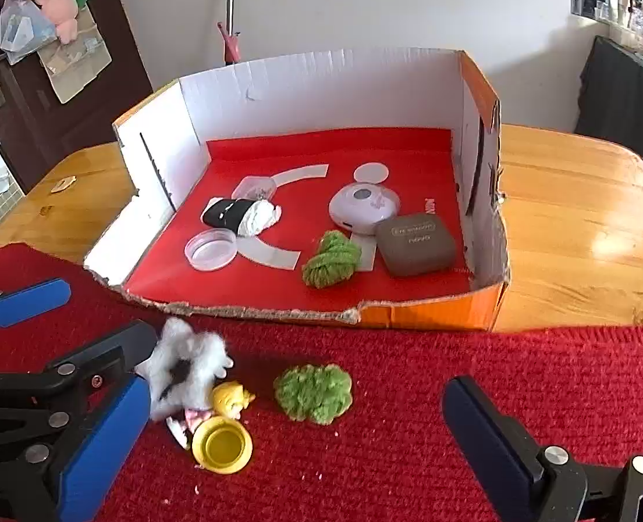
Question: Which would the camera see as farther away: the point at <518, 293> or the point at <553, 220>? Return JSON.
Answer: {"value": "point at <553, 220>"}

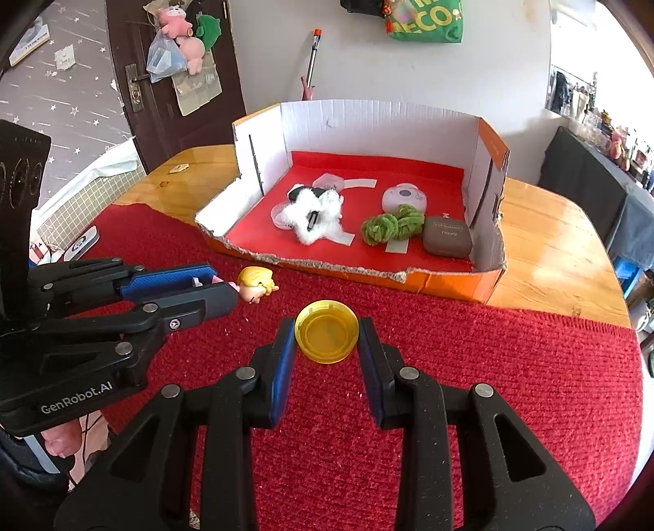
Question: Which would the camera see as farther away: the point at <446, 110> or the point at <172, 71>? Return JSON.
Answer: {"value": "point at <172, 71>"}

